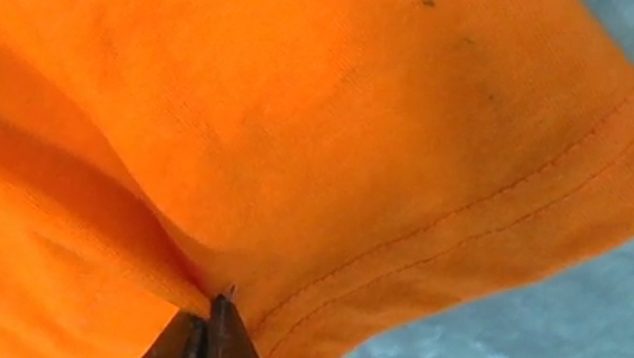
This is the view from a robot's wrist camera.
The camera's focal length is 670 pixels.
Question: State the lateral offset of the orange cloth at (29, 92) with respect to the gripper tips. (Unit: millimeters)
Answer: 37 millimeters left

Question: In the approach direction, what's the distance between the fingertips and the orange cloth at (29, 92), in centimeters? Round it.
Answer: 3 centimeters

